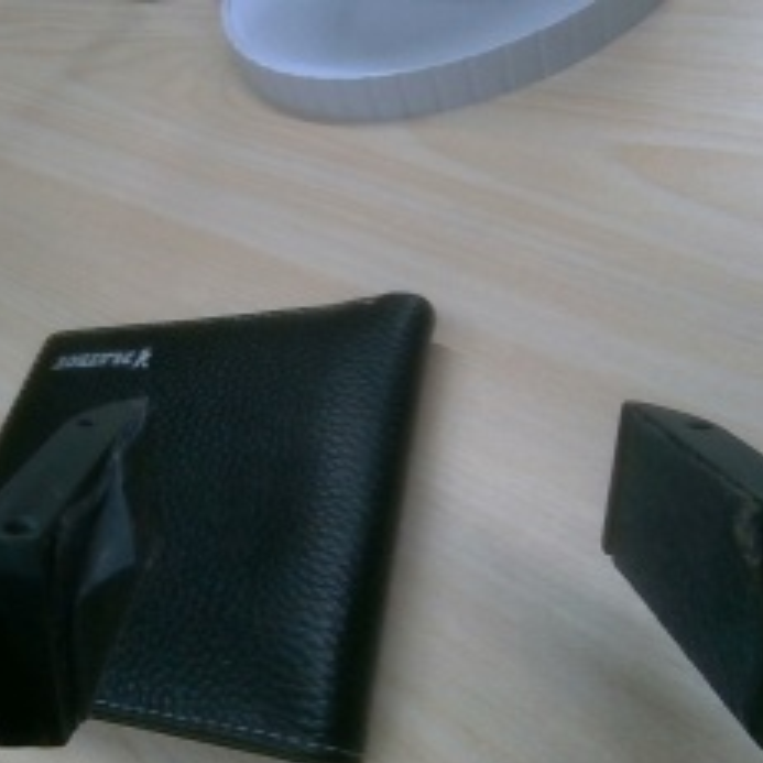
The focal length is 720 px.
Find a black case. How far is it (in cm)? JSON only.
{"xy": [279, 388], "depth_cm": 16.1}
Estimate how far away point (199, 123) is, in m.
0.261
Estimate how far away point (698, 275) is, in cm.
15.9
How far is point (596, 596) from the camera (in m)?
0.131
